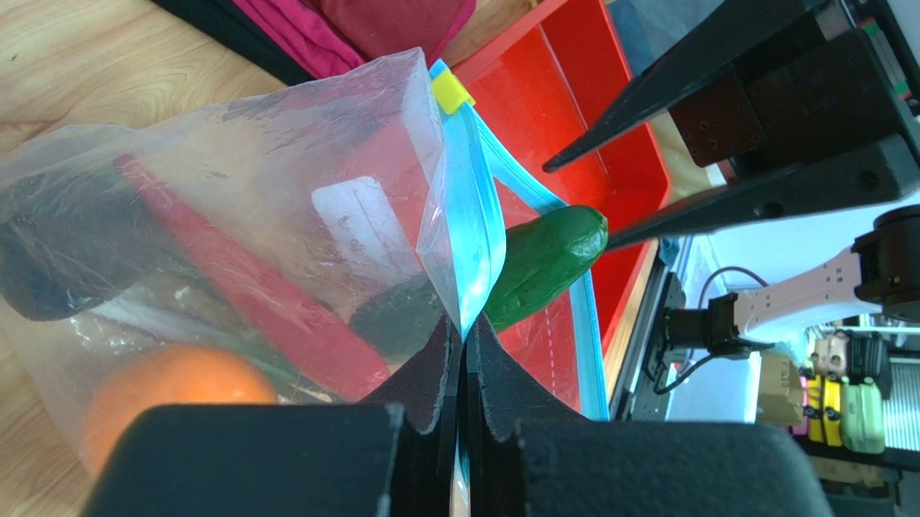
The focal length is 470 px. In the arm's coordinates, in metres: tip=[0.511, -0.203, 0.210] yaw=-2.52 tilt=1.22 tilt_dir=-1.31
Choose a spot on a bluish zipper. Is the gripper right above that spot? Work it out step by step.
Bluish zipper: at (476, 225)
Spot straight below the gripper: (246, 336)
Error right in the picture ~ -0.011 m (measured parallel to the ground, though from here the point appears right of the landing spot)
Error up in the picture ~ 0.026 m
Picture right, in the arm's axes = (cos(yaw), sin(yaw)) = (cos(-2.52), sin(-2.52)) = (-0.813, -0.582)
Picture up, in the arm's axes = (-sin(yaw), cos(yaw)) = (0.582, -0.813)
Move = error right * picture right + error up * picture up = -0.011 * (-0.813, -0.582) + 0.026 * (0.582, -0.813) = (0.024, -0.015) m
Goal = tip + move = (0.511, -0.203) + (0.024, -0.015) = (0.535, -0.218) m
Distance to move = sqrt(0.024**2 + (-0.015)**2) = 0.028 m
Lined up (within 0.02 m)? 0.028 >= 0.02, so no
